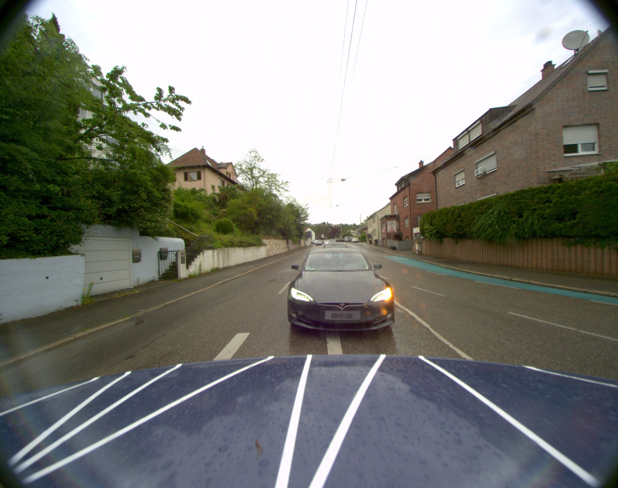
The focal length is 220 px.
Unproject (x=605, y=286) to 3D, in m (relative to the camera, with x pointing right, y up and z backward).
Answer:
(10.46, -1.40, -7.69)

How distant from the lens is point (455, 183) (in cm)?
1928

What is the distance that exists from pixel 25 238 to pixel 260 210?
1999 centimetres

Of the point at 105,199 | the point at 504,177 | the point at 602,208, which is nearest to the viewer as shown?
the point at 105,199

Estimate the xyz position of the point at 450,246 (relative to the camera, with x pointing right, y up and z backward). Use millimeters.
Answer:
(10369, -40, -16008)

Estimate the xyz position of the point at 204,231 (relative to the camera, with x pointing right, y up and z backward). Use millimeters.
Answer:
(-7522, 1061, -15515)

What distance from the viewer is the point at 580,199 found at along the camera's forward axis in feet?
28.9

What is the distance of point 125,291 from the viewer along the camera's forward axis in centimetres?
893

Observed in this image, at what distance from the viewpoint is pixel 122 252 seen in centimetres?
886

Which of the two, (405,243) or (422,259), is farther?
(405,243)

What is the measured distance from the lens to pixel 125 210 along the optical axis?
8235mm

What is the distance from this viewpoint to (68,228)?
5875 mm

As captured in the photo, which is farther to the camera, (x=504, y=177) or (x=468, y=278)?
(x=504, y=177)

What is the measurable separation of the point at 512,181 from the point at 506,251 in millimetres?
4960

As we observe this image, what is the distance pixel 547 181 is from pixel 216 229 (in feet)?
71.8

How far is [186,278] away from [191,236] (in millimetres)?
3880

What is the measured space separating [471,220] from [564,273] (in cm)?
474

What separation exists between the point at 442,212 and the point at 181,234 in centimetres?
1813

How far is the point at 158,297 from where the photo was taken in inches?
311

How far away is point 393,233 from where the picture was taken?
33.8 metres

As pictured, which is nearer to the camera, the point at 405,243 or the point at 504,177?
the point at 504,177

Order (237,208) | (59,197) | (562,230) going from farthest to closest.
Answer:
(237,208)
(562,230)
(59,197)

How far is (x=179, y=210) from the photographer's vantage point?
14505mm
